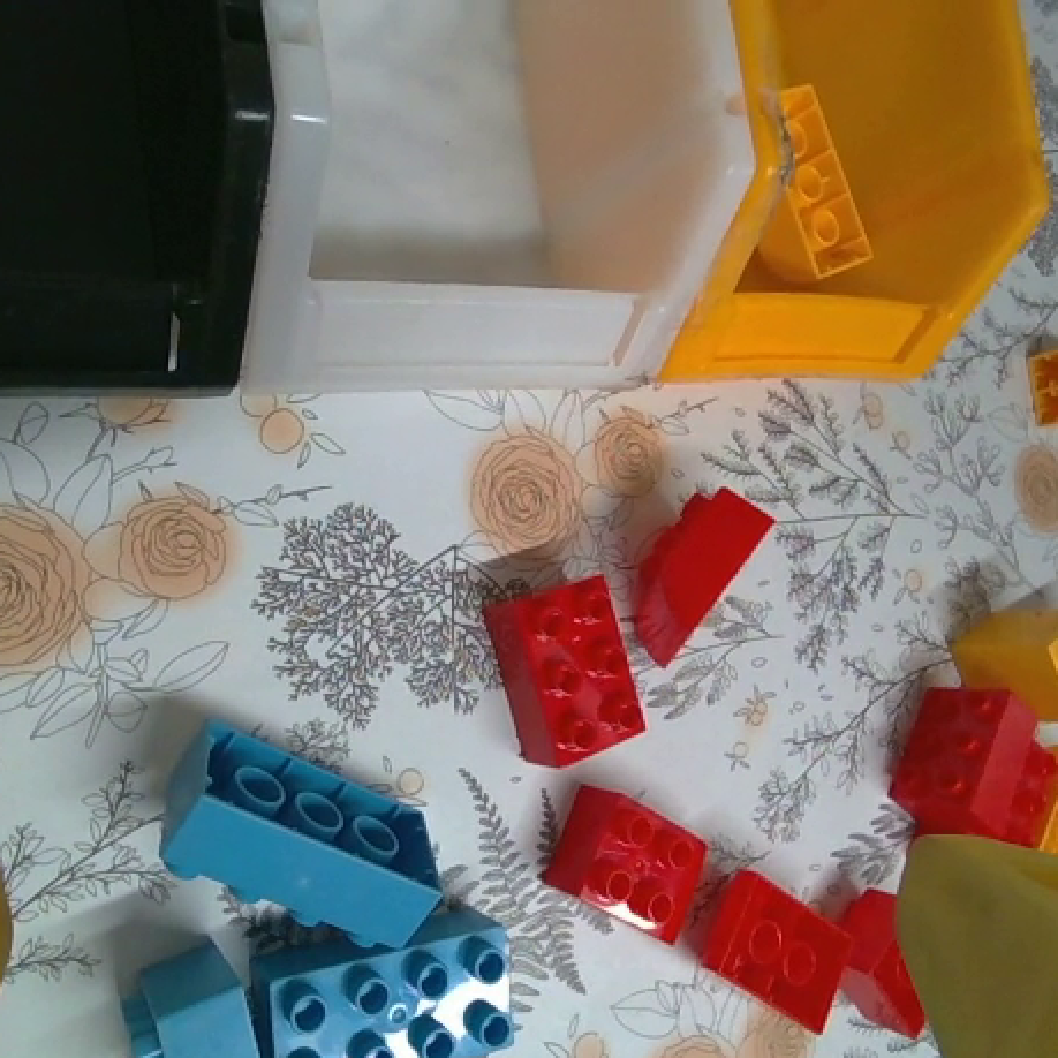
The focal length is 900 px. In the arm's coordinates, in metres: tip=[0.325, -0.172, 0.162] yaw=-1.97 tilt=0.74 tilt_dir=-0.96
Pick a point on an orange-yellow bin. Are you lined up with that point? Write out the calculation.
Orange-yellow bin: pixel (920, 81)
Where the gripper would land if lowered vertically: (224, 789)
Gap right in the picture ≈ 0.218 m
Gap up in the picture ≈ 0.218 m
Picture right, in the arm's axes = (cos(yaw), sin(yaw)) = (cos(-1.97), sin(-1.97)) = (-0.389, -0.921)
Picture up, in the arm's axes = (-sin(yaw), cos(yaw)) = (0.921, -0.389)
Move = gap right × picture right + gap up × picture up = 0.218 × (-0.389, -0.921) + 0.218 × (0.921, -0.389) = (0.116, -0.286) m
New position = tip + move = (0.325, -0.172) + (0.116, -0.286) = (0.441, -0.458) m
Length of the move = √(0.116² + (-0.286)²) = 0.309 m
Lined up (within 0.02 m)? 0.309 ≥ 0.02, so no
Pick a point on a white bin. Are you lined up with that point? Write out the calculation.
White bin: pixel (505, 190)
Where the gripper would land if lowered vertically: (224, 789)
Gap right in the picture ≈ 0.088 m
Gap up in the picture ≈ 0.174 m
Picture right, in the arm's axes = (cos(yaw), sin(yaw)) = (cos(-1.97), sin(-1.97)) = (-0.389, -0.921)
Picture up, in the arm's axes = (-sin(yaw), cos(yaw)) = (0.921, -0.389)
Move = gap right × picture right + gap up × picture up = 0.088 × (-0.389, -0.921) + 0.174 × (0.921, -0.389) = (0.126, -0.149) m
New position = tip + move = (0.325, -0.172) + (0.126, -0.149) = (0.451, -0.321) m
Length of the move = √(0.126² + (-0.149)²) = 0.195 m
Lined up (within 0.02 m)? 0.195 ≥ 0.02, so no
